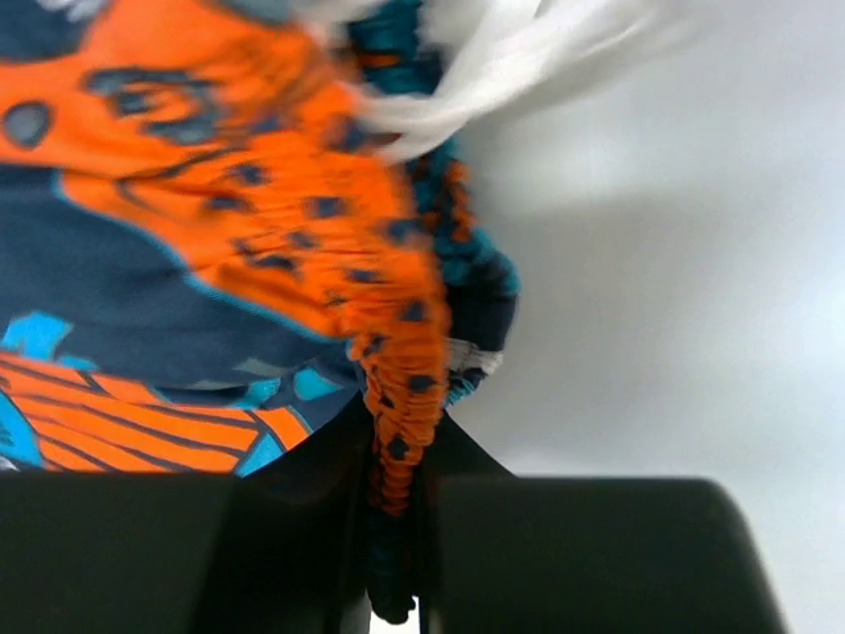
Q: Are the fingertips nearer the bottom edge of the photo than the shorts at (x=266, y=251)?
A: Yes
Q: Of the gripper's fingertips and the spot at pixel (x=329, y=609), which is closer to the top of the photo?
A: The gripper's fingertips
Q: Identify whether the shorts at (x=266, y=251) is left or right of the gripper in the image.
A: Left!
